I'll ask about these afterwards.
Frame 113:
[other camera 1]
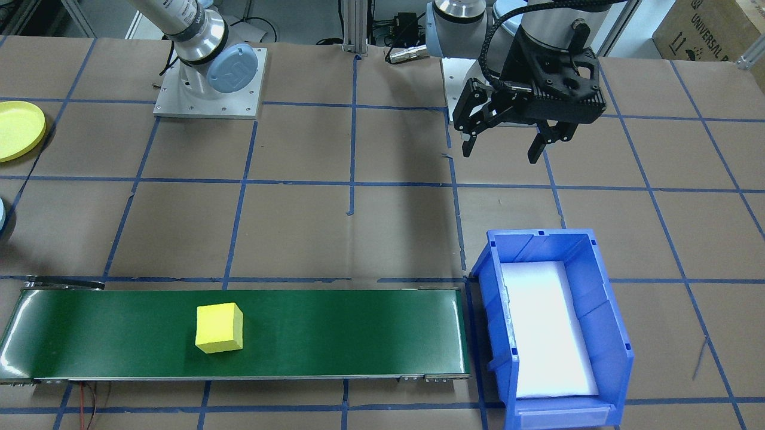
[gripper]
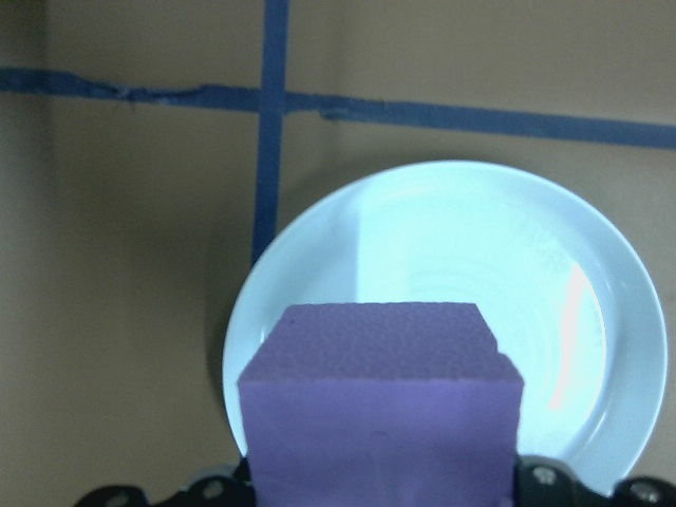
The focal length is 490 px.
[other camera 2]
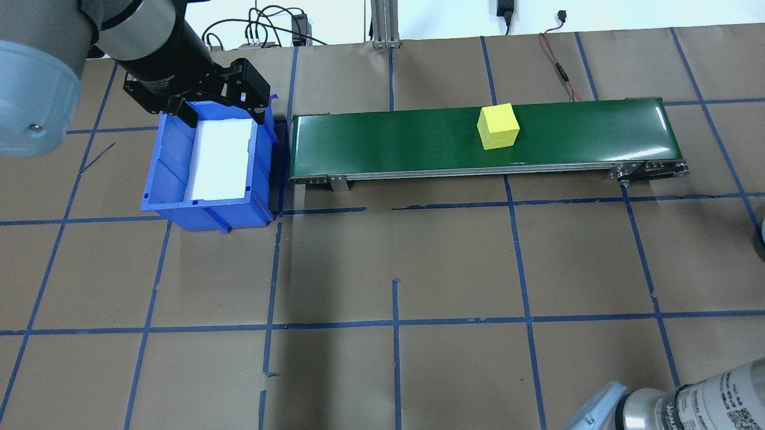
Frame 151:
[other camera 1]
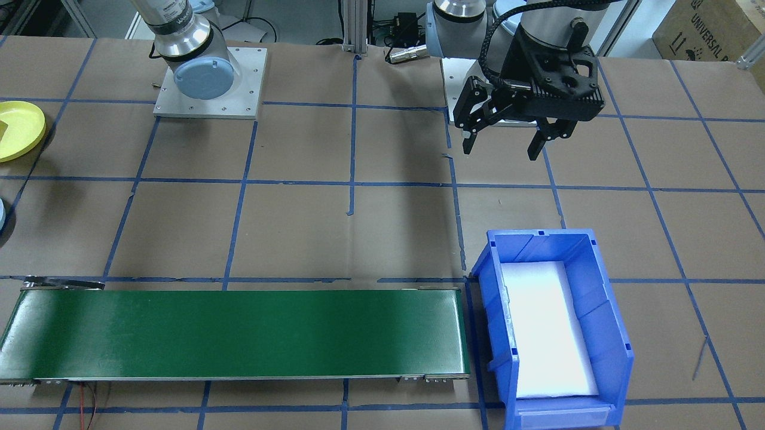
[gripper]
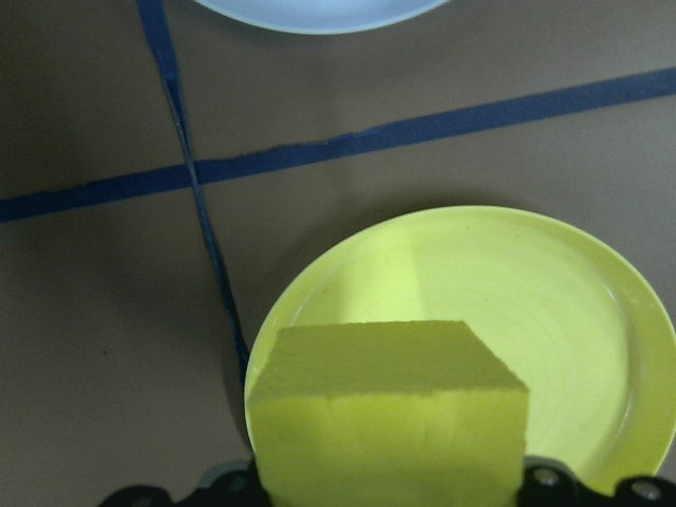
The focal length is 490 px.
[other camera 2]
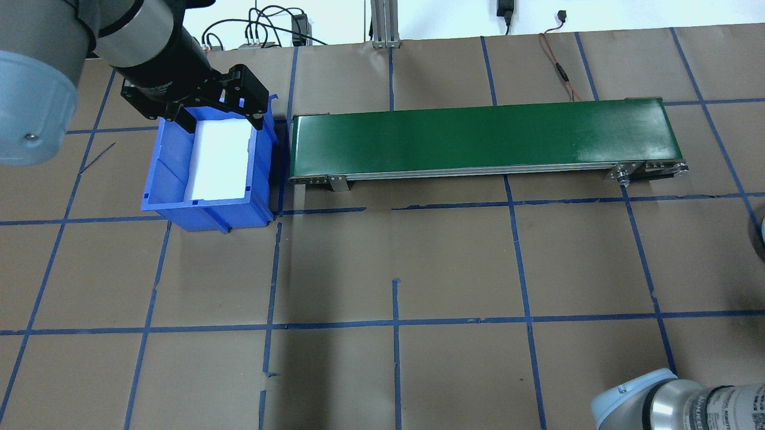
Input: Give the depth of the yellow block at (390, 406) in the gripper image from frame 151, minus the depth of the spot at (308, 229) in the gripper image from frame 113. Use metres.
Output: -0.102 meters
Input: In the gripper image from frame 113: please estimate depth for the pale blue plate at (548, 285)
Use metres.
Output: 0.216 meters
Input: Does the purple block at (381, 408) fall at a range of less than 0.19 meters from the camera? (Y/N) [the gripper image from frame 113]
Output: Y
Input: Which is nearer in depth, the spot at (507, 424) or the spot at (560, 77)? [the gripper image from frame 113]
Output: The spot at (507, 424)
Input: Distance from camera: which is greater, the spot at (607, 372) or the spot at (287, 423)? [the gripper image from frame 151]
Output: The spot at (607, 372)
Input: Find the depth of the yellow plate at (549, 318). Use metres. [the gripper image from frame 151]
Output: 0.235 meters
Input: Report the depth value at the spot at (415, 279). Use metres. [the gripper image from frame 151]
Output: 0.232 meters
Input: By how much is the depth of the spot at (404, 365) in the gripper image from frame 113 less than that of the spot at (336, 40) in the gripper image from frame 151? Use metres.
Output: 0.091 meters
